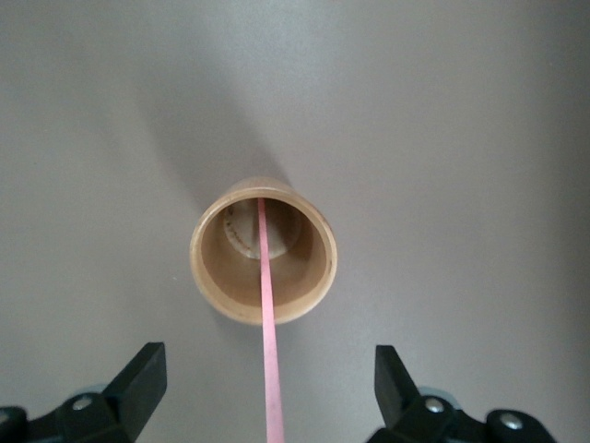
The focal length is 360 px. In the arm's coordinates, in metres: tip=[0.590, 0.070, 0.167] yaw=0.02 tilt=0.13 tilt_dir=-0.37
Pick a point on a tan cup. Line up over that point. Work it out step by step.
Tan cup: at (306, 279)
Where the gripper would land: (271, 333)
Offset right in the picture ≈ 0.025 m
Offset up in the picture ≈ 0.012 m
Picture right, in the arm's axes = (cos(yaw), sin(yaw)) = (cos(0.02), sin(0.02)) = (1.000, 0.020)
Picture up, in the arm's axes = (-sin(yaw), cos(yaw)) = (-0.020, 1.000)
Move = offset right × picture right + offset up × picture up = 0.025 × (1.000, 0.020) + 0.012 × (-0.020, 1.000) = (0.025, 0.013) m
Target = tip + move = (0.590, 0.070) + (0.025, 0.013) = (0.615, 0.083) m
Length of the move = √(0.025² + 0.013²) = 0.028 m
Already lined up (within 0.02 m)? 0.028 ≥ 0.02, so no
